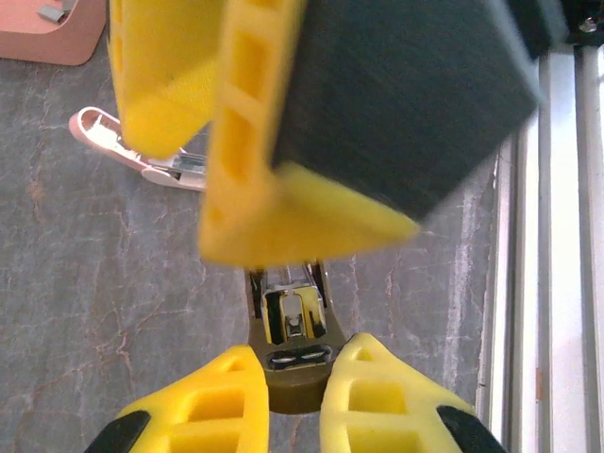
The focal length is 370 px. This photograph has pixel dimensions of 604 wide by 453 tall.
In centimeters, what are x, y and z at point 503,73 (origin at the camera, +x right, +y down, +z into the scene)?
(2.9, -2.2, 5.1)

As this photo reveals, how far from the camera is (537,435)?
0.232m

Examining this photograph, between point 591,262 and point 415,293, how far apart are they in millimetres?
130

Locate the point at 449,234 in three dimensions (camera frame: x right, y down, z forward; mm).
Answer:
(114, 5, 276)

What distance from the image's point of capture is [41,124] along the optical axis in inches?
12.66

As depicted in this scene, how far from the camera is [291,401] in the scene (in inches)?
3.05

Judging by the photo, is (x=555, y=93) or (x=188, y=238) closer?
(x=188, y=238)

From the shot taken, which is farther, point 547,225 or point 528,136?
point 528,136

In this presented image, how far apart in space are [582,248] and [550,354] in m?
0.083

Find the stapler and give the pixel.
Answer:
(293, 377)

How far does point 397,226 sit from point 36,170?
13.52 inches

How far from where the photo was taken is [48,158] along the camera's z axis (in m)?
0.310

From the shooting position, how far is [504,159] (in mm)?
295

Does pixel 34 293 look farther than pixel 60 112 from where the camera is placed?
No

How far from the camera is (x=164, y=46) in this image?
89 millimetres

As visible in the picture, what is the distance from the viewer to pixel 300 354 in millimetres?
85

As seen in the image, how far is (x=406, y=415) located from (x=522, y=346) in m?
0.237

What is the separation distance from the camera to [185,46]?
90mm
